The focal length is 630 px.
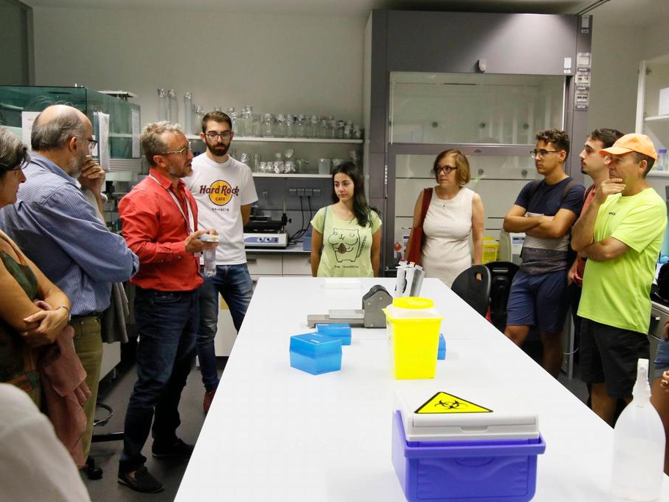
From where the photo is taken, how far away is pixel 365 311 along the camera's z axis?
2.39 metres

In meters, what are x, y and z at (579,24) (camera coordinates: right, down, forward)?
(1.75, -1.62, 4.45)

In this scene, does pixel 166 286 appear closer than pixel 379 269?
Yes

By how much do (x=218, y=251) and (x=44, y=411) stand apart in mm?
1692

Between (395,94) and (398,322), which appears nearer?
(398,322)

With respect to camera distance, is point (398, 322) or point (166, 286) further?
point (166, 286)

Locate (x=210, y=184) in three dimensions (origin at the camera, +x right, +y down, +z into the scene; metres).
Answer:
(-0.70, -0.37, 3.58)

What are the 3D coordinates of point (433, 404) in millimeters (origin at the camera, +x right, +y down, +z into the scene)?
(186, 286, 1173)

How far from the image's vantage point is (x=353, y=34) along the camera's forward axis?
5238 millimetres

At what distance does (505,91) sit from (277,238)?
80.4 inches

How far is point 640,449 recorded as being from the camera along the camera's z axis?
1140 mm

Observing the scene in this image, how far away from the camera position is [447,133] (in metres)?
4.74

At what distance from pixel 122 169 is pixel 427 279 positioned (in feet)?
7.41

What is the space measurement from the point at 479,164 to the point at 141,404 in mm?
3181

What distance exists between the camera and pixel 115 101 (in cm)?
442

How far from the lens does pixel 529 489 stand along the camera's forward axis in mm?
1134

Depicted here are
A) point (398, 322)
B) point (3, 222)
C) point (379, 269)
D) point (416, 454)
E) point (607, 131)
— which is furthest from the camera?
point (379, 269)

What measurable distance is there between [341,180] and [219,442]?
2402 mm

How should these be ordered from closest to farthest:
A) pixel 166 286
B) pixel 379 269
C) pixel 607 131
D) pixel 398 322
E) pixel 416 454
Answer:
pixel 416 454 → pixel 398 322 → pixel 166 286 → pixel 607 131 → pixel 379 269

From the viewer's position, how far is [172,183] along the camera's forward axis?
9.15 ft

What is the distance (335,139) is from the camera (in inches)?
201

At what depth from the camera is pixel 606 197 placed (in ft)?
9.15

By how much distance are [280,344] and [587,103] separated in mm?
3364
